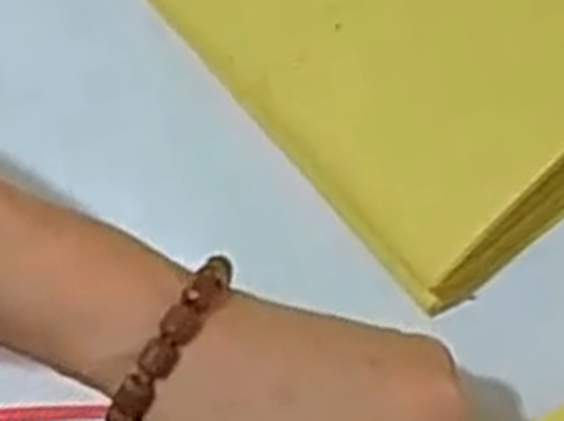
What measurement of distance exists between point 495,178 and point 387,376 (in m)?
0.10

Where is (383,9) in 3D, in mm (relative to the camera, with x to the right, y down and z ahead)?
(33, -65, 428)

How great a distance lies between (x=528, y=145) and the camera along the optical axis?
40.1 cm

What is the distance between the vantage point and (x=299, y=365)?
32.3 centimetres

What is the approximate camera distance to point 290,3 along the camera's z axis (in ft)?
1.42

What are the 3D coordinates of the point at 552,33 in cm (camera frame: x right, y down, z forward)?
(8.4, -5.5, 40.8)

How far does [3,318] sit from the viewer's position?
0.33 meters

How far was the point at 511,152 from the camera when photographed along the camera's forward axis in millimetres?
402

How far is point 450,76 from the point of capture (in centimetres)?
41.6

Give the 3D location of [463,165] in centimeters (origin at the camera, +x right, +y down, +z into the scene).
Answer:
(5.5, -1.4, 40.5)

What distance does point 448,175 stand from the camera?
0.41 meters

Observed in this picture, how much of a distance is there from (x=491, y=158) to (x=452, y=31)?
46 millimetres

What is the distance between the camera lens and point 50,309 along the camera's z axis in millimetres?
322

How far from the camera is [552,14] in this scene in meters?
0.41
